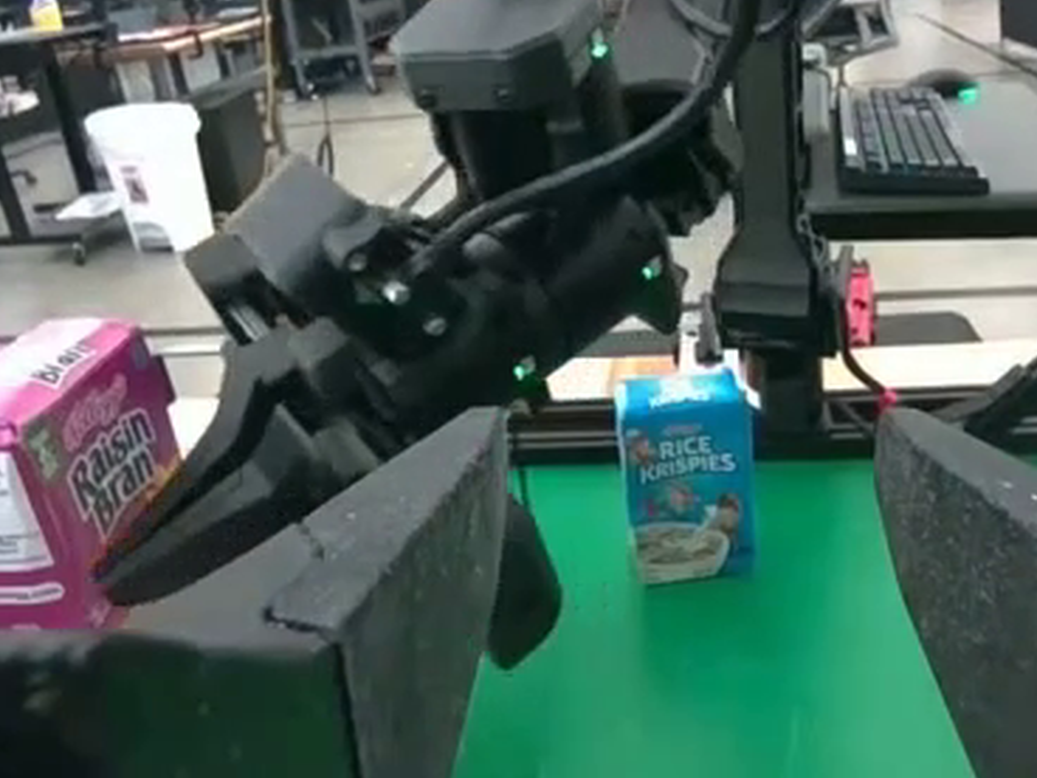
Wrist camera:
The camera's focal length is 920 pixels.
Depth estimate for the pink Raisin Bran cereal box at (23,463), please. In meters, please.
Roughly 0.248 m.
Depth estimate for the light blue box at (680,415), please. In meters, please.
Roughly 0.512 m.
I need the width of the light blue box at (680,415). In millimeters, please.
I'd say 72 mm.
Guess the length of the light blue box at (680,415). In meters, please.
Somewhere around 0.124 m.
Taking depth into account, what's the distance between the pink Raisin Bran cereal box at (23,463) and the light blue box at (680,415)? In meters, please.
My estimate is 0.332 m.
